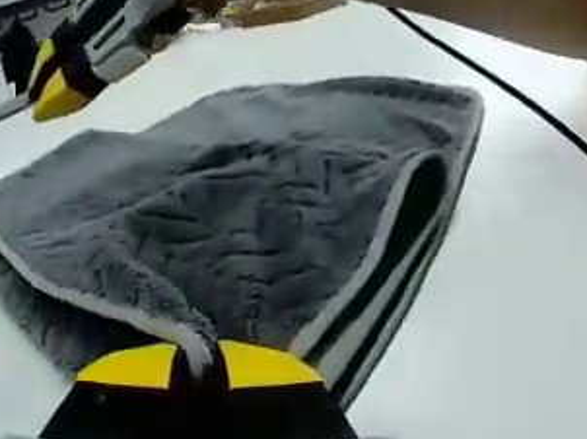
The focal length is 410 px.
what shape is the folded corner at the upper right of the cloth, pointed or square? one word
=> pointed
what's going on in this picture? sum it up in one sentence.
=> a black and yellow gripper is holding the edge of a folded grey towel on a white surface, with another yellow-tipped gripper at the upper left.
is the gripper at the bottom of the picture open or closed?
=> closed, pinching the cloth
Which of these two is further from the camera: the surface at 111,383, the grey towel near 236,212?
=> grey towel near 236,212
